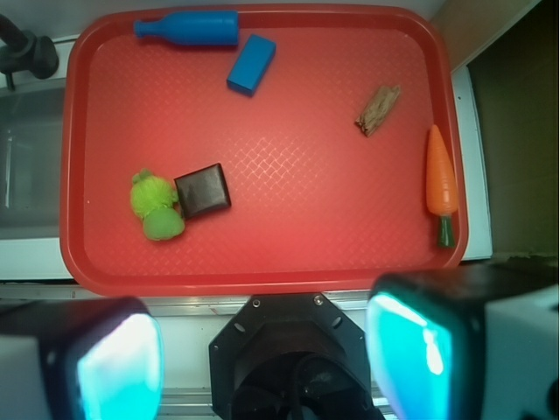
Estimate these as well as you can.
Width-wise, the black square block near (203, 189) comes in at 5.1 cm.
A straight line from the black square block near (203, 189) to the orange toy carrot near (439, 175) would be 24.6 cm long.
In the real scene, the blue block near (251, 65) and the blue bottle near (189, 27) are separated by 7.6 cm, point to point.
As the crow flies, the green plush turtle near (153, 205) to the red tray near (306, 262) is 16.7 cm.
